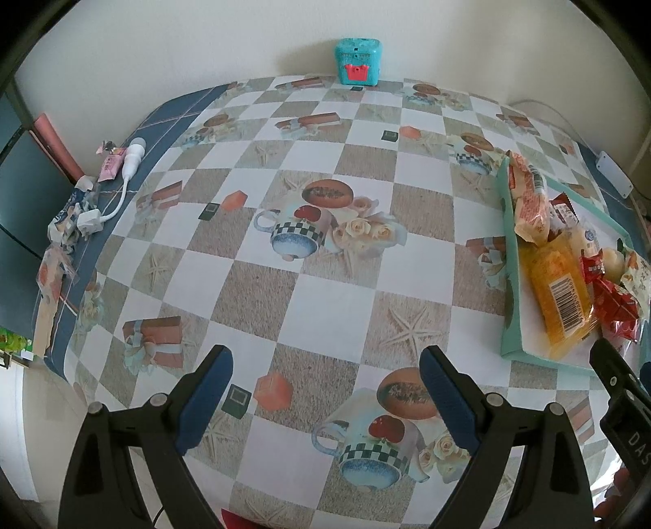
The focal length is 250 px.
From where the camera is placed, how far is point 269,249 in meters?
0.23

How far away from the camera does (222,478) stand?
0.15 m

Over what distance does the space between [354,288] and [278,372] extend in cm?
9.2

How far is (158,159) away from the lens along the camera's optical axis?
0.34 metres

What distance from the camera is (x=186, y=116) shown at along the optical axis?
398 millimetres

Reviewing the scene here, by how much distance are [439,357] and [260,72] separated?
63.9 centimetres

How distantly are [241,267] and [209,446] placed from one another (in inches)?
6.53

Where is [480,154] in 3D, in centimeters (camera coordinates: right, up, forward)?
(21.3, 17.1, 26.1)

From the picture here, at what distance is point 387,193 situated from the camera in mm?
244

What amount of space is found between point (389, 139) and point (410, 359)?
265 millimetres

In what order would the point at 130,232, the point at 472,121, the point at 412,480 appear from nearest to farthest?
the point at 412,480, the point at 130,232, the point at 472,121

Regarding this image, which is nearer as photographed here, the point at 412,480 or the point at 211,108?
the point at 412,480

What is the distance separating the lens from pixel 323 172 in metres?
0.27

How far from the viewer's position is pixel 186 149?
0.33m

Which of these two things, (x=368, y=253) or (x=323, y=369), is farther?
(x=368, y=253)

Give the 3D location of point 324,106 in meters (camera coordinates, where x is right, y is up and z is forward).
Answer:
(0.001, 0.279, 0.333)

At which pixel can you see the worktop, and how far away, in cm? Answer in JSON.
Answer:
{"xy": [326, 293], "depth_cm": 20.7}

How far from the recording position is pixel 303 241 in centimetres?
22.9
